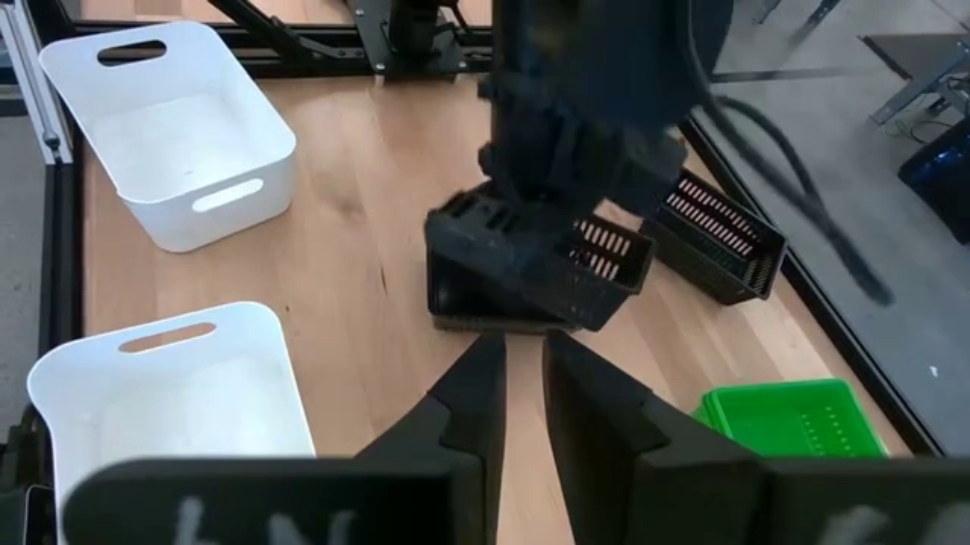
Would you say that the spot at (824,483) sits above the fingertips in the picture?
No.
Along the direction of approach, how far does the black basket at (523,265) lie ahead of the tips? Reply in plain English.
Measured along the approach axis, the fingertips are short of the black basket at (523,265) by 16.3 cm.
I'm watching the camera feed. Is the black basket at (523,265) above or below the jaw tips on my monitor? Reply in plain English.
In the photo, the black basket at (523,265) is above the jaw tips.
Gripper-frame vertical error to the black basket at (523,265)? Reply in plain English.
The up/down offset of the black basket at (523,265) from the tool axis, in gripper coordinates, is 3.6 cm down.
